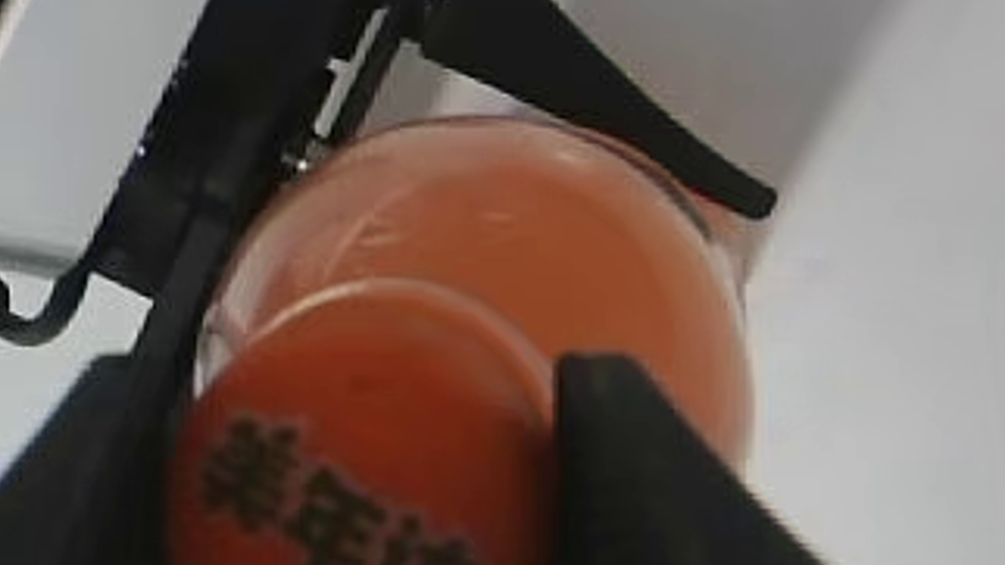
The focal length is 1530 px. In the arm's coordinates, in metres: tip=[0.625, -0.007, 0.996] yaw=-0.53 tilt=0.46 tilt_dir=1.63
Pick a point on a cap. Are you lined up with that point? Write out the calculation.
Cap: at (360, 538)
Going straight down, the gripper lands at: (366, 478)
Offset right in the picture ~ 0.003 m
Offset up in the picture ~ -0.001 m
Picture right, in the arm's axes = (cos(yaw), sin(yaw)) = (cos(-0.53), sin(-0.53)) = (0.863, -0.506)
Picture up, in the arm's axes = (-sin(yaw), cos(yaw)) = (0.506, 0.863)
Move = offset right * picture right + offset up * picture up = 0.003 * (0.863, -0.506) + (-0.001) * (0.506, 0.863) = (0.002, -0.002) m
Goal = tip + move = (0.625, -0.007) + (0.002, -0.002) = (0.627, -0.009) m
Distance to move = sqrt(0.002**2 + (-0.002)**2) = 0.003 m
Lined up (within 0.02 m)? 0.003 < 0.02, so yes
